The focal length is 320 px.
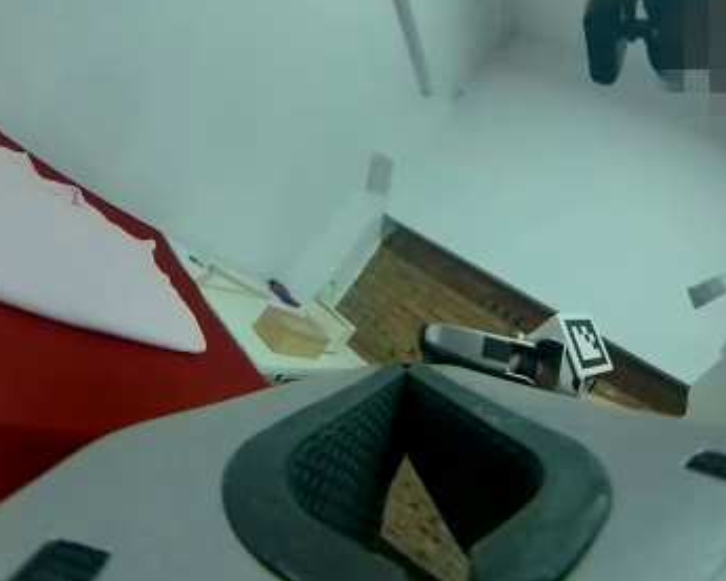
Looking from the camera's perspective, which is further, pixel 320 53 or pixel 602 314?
pixel 602 314

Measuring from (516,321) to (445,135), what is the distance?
1.110 m

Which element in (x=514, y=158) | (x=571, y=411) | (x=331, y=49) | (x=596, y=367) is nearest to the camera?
(x=571, y=411)

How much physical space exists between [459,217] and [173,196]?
4.143 feet

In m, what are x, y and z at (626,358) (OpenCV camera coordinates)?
(1.176, 0.378, 1.209)

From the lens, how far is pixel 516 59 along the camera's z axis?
1610mm

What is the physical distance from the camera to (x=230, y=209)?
1170 mm

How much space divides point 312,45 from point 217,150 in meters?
0.527

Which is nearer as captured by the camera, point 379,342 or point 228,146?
point 228,146

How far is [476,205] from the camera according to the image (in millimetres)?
1506

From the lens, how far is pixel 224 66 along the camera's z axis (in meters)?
0.803

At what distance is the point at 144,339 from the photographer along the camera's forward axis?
0.510m

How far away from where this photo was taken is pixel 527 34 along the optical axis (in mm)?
1599

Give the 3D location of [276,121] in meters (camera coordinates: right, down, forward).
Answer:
(-0.341, -0.620, 1.071)

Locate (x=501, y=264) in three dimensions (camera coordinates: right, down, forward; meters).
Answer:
(0.650, -0.106, 1.414)

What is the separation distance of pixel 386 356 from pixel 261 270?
0.749 m

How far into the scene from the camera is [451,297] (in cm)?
161.8

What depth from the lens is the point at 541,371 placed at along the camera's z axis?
269mm

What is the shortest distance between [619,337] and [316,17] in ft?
5.948

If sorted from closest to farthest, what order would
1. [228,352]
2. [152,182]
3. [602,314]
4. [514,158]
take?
[228,352] < [152,182] < [602,314] < [514,158]

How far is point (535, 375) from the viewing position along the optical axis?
0.270m

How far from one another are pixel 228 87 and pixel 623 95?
2150 mm
